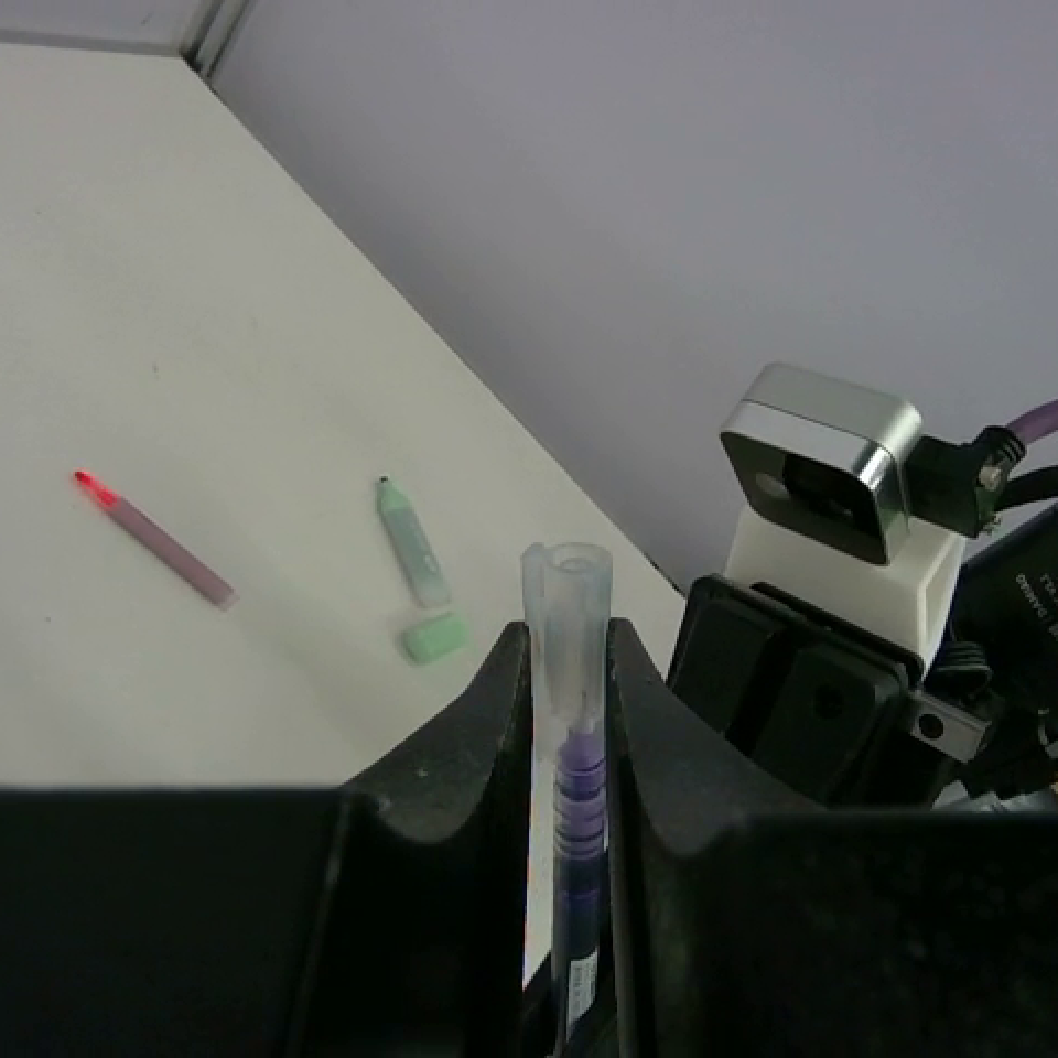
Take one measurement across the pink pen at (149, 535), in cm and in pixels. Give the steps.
Physical span ≈ 10.5 cm
Opposite edges: (75, 472), (230, 603)
Span in pixels = √((230 - 75)² + (603 - 472)²) = 203 px
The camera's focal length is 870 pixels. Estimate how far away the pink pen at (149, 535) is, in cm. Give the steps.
Depth = focal length × physical span / span in pixels = 870 × 10.5 / 203 = 45.0 cm
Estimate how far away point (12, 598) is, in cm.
39.6
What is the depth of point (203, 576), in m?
0.464
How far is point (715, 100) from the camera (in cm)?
68.2
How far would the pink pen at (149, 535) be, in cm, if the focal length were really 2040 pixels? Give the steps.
Depth = focal length × physical span / span in pixels = 2040 × 10.5 / 203 = 105.5 cm
